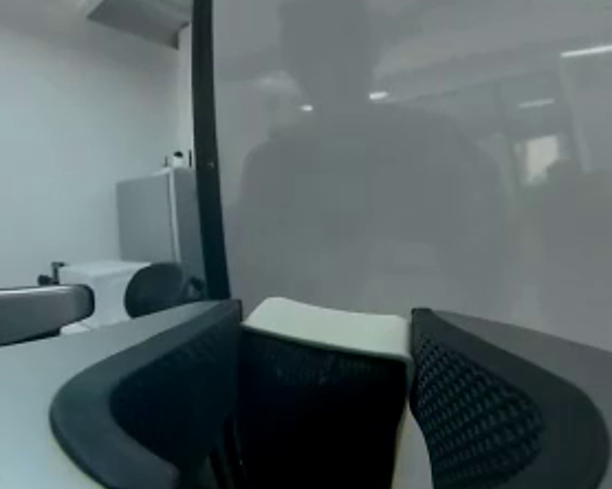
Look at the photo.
In camera coordinates, the spot at (199,360) has a depth of 88 mm.
The actual distance between the spot at (199,360) and the spot at (445,324) is close to 65 mm.
From the viewpoint of this photo, the spot at (324,148) is 187 mm away.
The spot at (373,84) sits 167 mm from the camera.
Judging by eye, the spot at (445,324) is 89 mm from the camera.
The distance of the spot at (373,84) from the spot at (381,258) is about 97 mm.
The z-distance from the camera to the spot at (254,225) is 220 mm.
Of the spot at (108,16) and the spot at (381,258), nearest the camera position is the spot at (381,258).
